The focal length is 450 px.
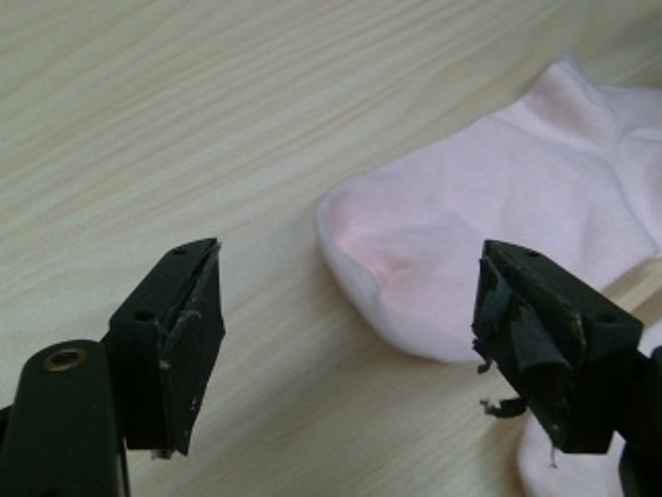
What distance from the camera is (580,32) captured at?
217 millimetres

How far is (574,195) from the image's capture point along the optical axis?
0.576ft

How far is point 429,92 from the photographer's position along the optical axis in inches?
7.62

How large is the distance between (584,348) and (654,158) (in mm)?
162

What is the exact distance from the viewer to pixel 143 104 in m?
0.178

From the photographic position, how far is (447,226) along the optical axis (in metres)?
0.166

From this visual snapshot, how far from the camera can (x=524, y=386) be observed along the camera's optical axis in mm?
83

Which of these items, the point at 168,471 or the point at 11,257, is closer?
the point at 168,471

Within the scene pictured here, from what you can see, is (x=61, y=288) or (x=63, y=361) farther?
(x=61, y=288)

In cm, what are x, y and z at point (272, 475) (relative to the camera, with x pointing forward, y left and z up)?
(13.0, 1.7, -6.6)

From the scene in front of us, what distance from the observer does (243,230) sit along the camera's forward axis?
0.524 feet

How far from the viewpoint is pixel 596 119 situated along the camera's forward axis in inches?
7.65

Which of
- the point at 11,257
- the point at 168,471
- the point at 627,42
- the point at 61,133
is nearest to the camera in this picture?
the point at 168,471

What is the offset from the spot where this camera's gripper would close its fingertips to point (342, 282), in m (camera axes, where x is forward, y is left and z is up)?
(0.036, 0.001, -0.004)

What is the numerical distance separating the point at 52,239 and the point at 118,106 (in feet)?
0.198

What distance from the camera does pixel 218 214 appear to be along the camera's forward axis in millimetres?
161

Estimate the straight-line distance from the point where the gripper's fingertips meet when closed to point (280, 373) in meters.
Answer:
0.047

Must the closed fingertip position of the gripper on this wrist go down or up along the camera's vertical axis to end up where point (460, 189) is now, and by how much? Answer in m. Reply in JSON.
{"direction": "up", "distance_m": 0.030}

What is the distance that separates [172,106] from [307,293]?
9.5 cm

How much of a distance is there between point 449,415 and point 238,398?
0.066m

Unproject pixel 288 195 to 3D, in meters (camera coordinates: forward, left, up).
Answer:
(0.167, 0.016, 0.020)

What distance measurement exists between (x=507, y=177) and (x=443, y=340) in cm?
7.3

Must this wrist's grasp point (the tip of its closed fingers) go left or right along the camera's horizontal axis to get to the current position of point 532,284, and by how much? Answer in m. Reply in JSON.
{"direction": "right", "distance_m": 0.032}

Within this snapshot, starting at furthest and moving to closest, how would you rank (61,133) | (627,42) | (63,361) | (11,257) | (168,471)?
(627,42) → (61,133) → (11,257) → (168,471) → (63,361)

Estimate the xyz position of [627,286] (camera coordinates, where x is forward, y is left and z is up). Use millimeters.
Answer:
(165, -106, -14)

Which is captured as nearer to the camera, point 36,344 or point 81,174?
point 36,344

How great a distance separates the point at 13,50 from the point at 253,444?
0.187 metres
